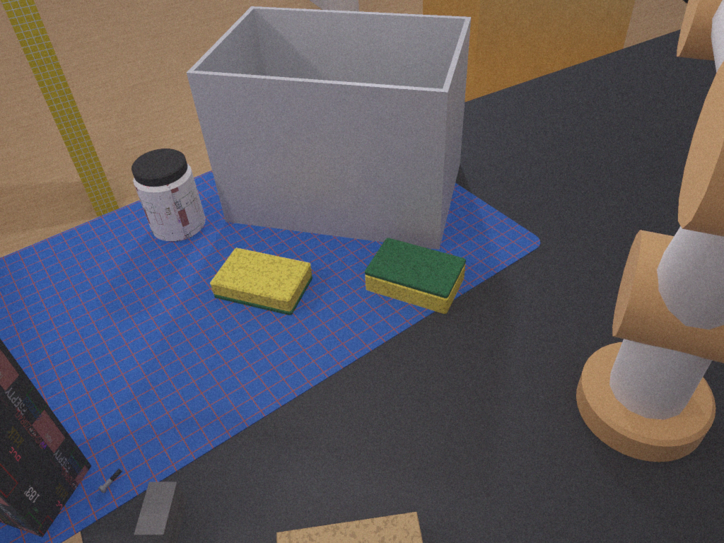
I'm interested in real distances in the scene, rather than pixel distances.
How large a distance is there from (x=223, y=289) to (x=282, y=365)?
128 mm

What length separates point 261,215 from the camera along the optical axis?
822 mm

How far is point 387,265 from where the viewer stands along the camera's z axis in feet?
2.363

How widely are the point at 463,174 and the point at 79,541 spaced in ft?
3.453

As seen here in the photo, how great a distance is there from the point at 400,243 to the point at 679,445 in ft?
1.201

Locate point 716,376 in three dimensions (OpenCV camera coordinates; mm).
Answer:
(366, 108, 626)

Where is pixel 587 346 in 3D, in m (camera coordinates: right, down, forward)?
(0.246, 0.081, 0.663)

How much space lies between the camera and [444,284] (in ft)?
2.273

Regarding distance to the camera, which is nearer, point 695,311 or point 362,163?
point 695,311

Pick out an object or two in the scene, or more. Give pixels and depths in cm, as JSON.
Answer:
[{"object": "sponge", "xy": [262, 281], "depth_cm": 72.1}]

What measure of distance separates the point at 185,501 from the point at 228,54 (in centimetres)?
53.4

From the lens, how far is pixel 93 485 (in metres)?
0.571

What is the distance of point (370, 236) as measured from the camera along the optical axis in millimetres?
799

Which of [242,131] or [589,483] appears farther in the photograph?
[242,131]

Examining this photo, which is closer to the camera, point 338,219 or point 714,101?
point 714,101

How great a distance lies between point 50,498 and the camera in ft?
1.764

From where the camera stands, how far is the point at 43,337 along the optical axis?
709mm

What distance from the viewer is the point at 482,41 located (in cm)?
212.1
